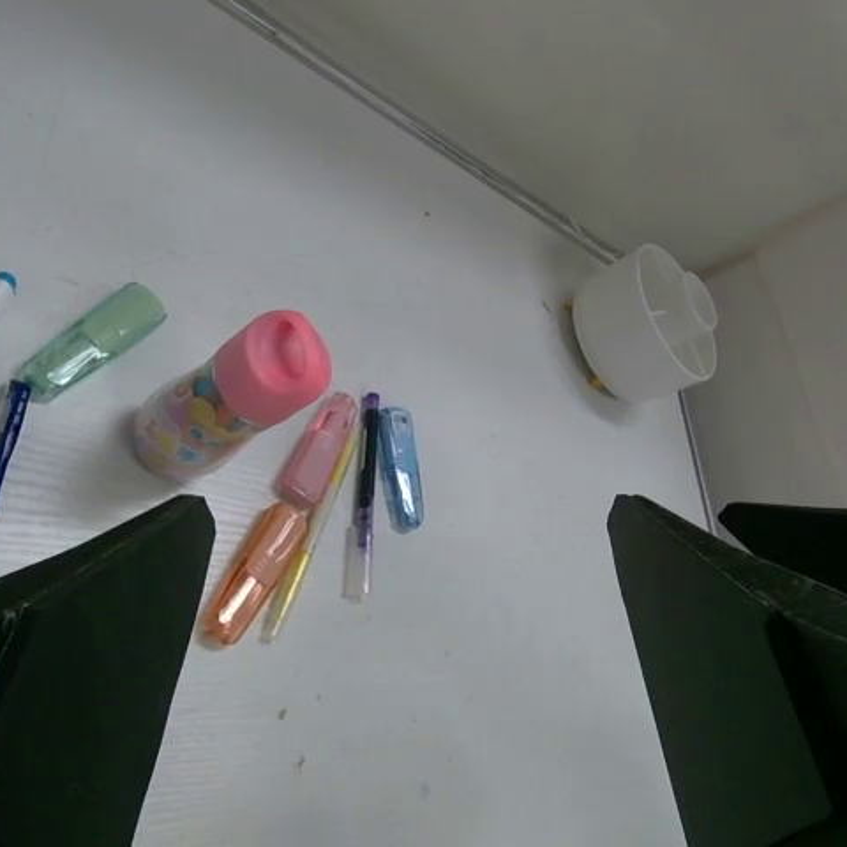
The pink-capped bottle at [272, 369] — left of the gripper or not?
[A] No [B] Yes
[B] Yes

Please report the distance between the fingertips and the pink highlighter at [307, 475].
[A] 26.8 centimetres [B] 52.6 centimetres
[A] 26.8 centimetres

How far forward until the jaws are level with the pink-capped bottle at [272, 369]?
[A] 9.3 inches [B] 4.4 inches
[B] 4.4 inches

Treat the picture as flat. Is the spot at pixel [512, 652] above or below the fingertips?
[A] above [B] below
[B] below

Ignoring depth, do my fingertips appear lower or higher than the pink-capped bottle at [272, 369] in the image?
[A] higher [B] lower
[B] lower

